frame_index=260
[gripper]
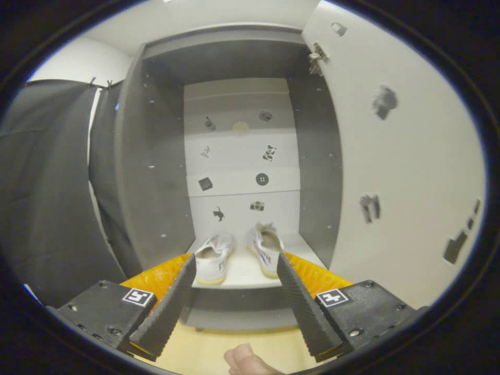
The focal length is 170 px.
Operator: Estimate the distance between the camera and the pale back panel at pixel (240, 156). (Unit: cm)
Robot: 49.6 cm.
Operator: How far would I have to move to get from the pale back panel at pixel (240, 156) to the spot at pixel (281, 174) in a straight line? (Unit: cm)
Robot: 13.8 cm.
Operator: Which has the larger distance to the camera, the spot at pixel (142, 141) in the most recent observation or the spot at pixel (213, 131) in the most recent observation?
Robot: The spot at pixel (213, 131) in the most recent observation.
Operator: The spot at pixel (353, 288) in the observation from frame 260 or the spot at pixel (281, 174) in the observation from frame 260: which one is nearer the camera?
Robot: The spot at pixel (353, 288) in the observation from frame 260.
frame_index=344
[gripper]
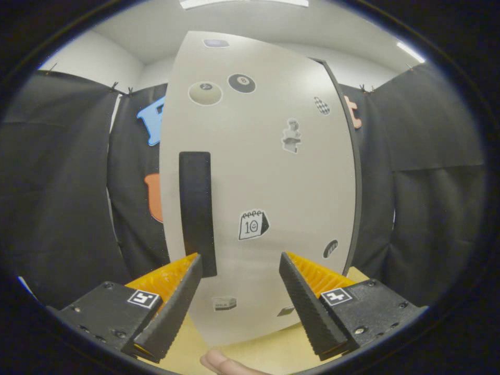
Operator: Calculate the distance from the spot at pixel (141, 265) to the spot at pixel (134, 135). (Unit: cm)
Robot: 84.5 cm.
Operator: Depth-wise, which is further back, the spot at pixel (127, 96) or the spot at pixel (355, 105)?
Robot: The spot at pixel (355, 105).
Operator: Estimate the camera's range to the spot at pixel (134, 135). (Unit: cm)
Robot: 71.9 cm.
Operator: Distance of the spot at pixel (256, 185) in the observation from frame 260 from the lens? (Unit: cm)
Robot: 50.7 cm.
